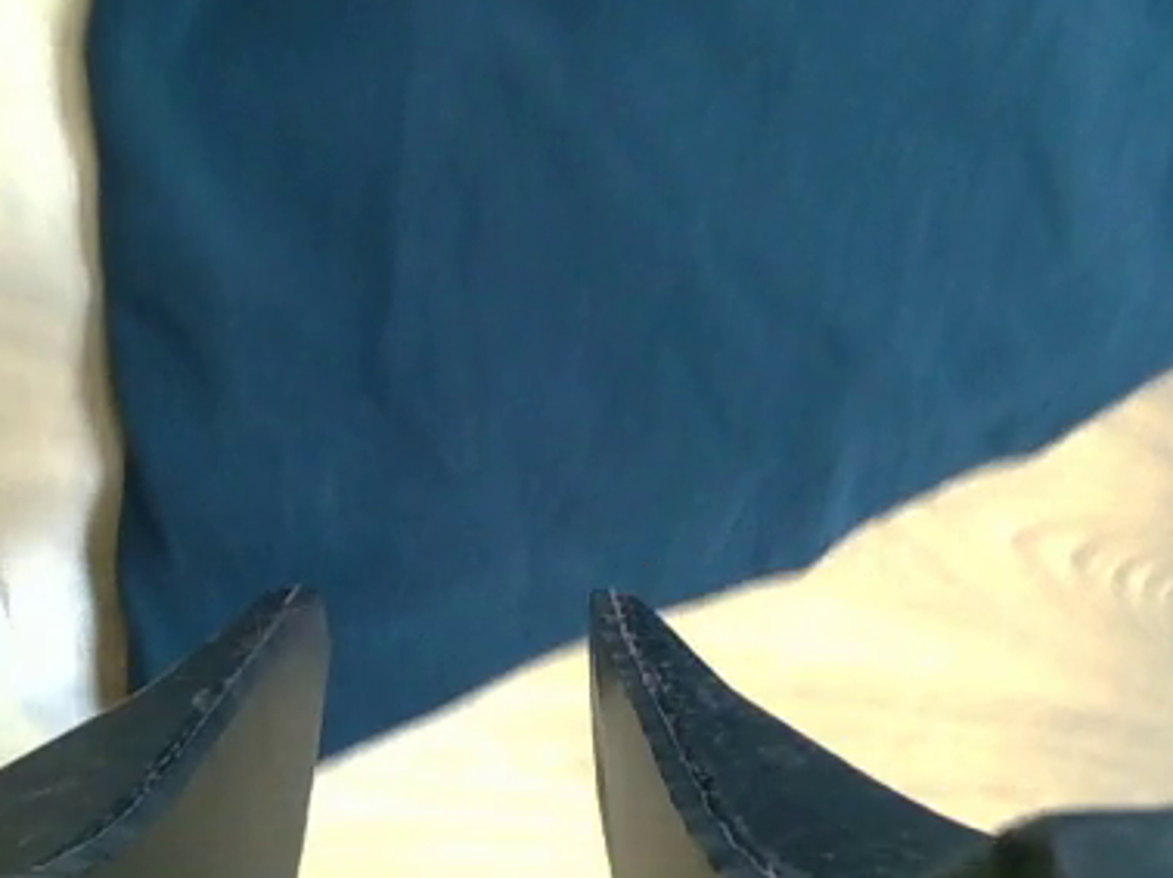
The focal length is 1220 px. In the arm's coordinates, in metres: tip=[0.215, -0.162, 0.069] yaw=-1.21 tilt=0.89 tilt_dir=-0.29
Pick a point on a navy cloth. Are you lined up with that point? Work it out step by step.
Navy cloth: pixel (662, 144)
Spot straight below the gripper: (250, 524)
Error right in the image ~ 0.067 m
Error up in the image ~ 0.059 m
Image right, in the arm's axes = (cos(yaw), sin(yaw)) = (cos(-1.21), sin(-1.21)) = (0.353, -0.936)
Image up, in the arm's axes = (-sin(yaw), cos(yaw)) = (0.936, 0.353)
Move = error right * image right + error up * image up = 0.067 * (0.353, -0.936) + 0.059 * (0.936, 0.353) = (0.079, -0.042) m
Target = tip + move = (0.215, -0.162) + (0.079, -0.042) = (0.294, -0.204) m
Length of the move = sqrt(0.079**2 + (-0.042)**2) = 0.089 m
Lined up (within 0.02 m)? 0.089 >= 0.02, so no
